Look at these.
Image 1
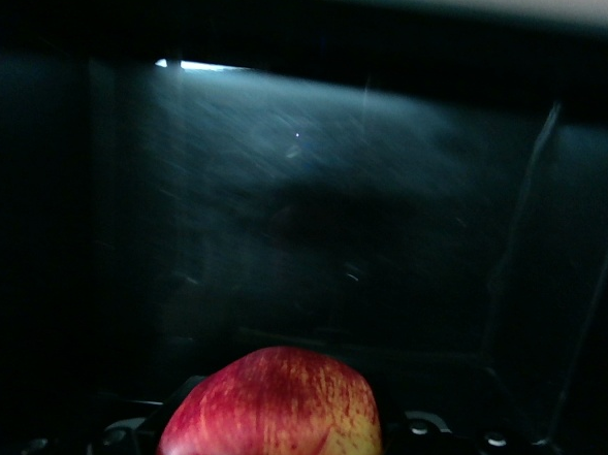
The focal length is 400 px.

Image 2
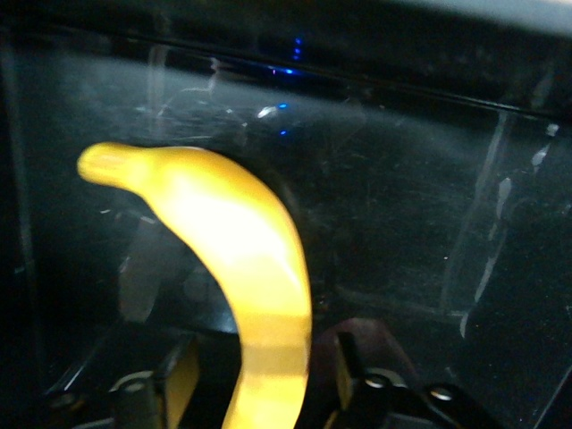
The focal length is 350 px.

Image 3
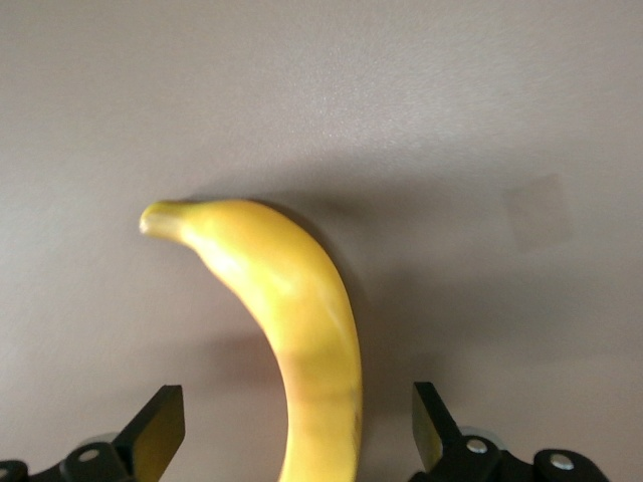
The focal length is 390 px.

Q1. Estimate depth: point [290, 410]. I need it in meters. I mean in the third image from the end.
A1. 0.108m.

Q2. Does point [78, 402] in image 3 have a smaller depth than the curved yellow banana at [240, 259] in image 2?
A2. No.

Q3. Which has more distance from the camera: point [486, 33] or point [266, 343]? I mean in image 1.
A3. Point [266, 343].

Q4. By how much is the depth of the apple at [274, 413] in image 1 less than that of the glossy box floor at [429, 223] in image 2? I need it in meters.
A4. 0.054m.

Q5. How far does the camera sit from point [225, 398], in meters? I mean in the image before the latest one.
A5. 0.206m.

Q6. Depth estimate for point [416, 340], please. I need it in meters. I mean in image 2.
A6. 0.187m.

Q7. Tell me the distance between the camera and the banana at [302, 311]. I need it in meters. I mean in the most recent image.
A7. 0.150m.

